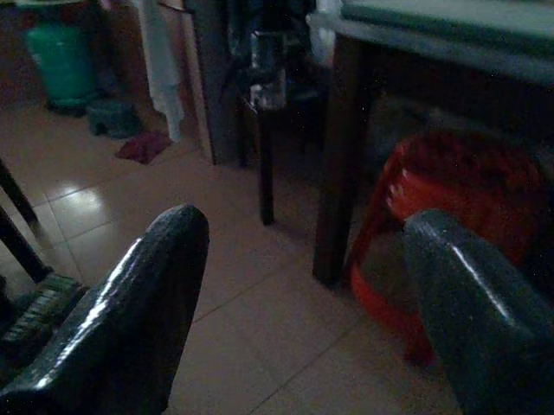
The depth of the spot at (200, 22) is 1.173 m.
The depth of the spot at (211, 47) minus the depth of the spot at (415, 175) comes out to 0.521 m.
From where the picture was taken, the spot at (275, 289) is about 0.951 m away.
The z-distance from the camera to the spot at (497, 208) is 0.658 m.
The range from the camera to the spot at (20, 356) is 0.698 m.
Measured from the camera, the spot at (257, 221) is 1.157 m away.
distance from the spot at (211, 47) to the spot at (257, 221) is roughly 0.635 m
